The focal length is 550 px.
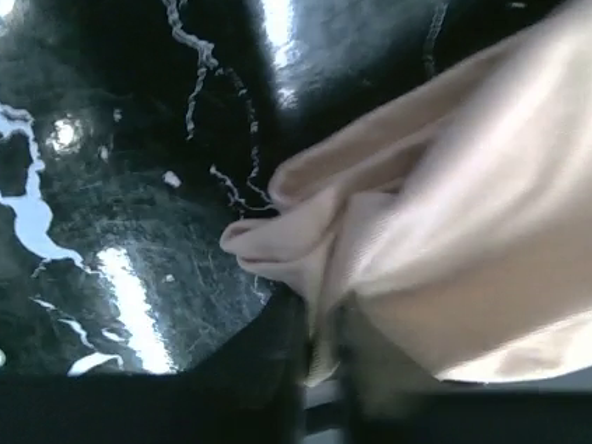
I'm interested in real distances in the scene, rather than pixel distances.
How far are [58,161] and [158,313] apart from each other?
0.167ft

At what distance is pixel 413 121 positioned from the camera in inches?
4.81

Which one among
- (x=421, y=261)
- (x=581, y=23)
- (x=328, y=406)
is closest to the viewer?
(x=581, y=23)

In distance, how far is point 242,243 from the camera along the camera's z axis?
0.133 metres

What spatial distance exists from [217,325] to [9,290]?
5.3 centimetres

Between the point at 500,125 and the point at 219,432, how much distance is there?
99 mm

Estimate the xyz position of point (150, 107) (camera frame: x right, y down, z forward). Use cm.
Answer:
(-2.9, -2.3, 11.0)

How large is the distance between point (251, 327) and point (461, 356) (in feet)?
0.237

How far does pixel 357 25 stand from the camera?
0.109 meters

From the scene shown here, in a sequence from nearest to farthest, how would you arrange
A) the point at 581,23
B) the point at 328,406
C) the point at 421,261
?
the point at 581,23
the point at 421,261
the point at 328,406

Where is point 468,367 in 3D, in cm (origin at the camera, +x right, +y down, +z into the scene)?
(4.9, 4.2, 15.4)

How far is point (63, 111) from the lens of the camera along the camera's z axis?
0.107 meters

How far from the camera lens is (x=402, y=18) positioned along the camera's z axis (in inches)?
4.36

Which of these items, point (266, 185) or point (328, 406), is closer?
point (266, 185)

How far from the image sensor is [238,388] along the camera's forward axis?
75 mm

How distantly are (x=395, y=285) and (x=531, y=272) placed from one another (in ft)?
0.123

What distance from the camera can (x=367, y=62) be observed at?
115 millimetres

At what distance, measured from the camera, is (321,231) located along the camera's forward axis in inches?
5.05

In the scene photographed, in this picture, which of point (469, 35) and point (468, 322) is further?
point (468, 322)

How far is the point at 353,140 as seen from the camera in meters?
0.123

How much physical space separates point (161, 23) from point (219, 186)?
39 millimetres

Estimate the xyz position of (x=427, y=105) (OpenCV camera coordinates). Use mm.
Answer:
(30, -26, 121)
